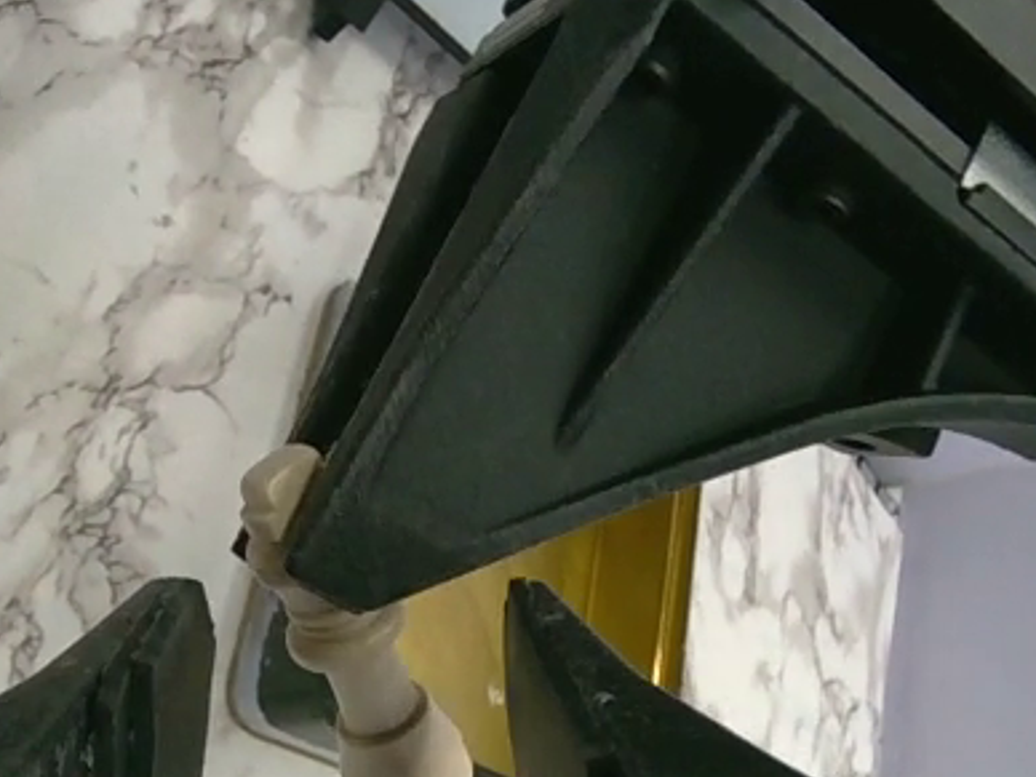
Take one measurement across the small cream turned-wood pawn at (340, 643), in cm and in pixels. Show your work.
Real size ≈ 1.4 cm
Opposite edges: (300, 661), (400, 617)
Size in pixels = sqrt((400 - 300)^2 + (661 - 617)^2) = 109 px
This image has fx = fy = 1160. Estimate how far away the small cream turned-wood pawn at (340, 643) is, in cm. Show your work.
Distance from the camera = focal length * real size / size in pixels = 1160 * 1.4 / 109 = 14.9 cm
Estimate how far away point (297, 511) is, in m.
0.138
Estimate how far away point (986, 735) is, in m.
0.675
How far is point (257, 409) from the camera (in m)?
0.391
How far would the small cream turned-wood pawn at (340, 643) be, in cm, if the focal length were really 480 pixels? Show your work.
Distance from the camera = focal length * real size / size in pixels = 480 * 1.4 / 109 = 6.2 cm
